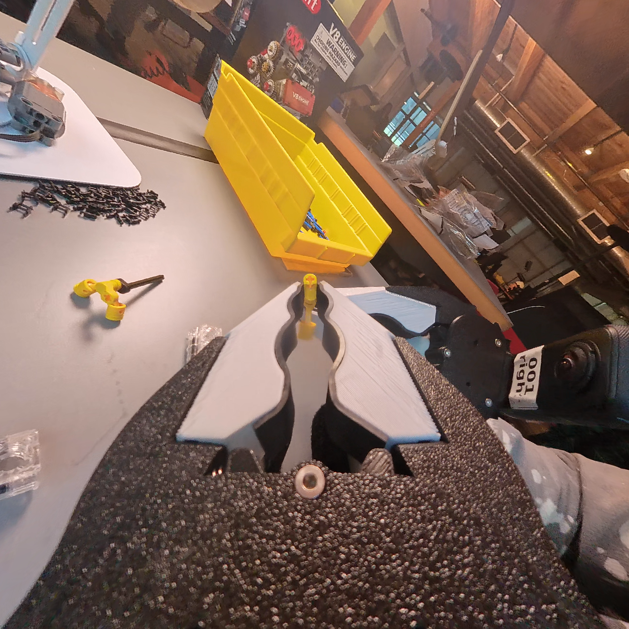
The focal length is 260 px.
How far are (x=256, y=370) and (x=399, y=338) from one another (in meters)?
0.052

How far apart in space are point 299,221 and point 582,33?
162.00 inches

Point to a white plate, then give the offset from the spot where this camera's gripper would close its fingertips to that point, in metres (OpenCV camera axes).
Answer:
(68, 156), offset (-0.211, -0.121, 0.073)

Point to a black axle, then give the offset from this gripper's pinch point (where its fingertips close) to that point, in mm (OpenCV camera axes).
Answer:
(143, 282), offset (-126, -9, 42)

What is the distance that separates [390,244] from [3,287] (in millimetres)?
607

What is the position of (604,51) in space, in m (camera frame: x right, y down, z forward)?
(2.635, -2.388, 2.400)

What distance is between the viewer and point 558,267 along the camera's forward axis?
16.282 feet

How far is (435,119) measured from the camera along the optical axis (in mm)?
4634

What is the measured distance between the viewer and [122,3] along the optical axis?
1616 millimetres

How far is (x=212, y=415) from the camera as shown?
69 millimetres

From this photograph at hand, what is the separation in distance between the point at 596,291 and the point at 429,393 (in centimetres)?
692.1

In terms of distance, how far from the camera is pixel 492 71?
15.991 ft

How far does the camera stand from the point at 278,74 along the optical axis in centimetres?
46.3

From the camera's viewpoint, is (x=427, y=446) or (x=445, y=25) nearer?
(x=427, y=446)

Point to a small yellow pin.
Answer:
[308,303]

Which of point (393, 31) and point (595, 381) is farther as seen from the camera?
point (393, 31)

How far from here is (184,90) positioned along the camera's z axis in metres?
1.510

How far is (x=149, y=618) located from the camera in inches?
1.46

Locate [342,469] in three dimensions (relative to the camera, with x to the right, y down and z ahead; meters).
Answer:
(0.022, 0.120, 0.204)

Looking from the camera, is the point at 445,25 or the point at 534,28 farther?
the point at 445,25
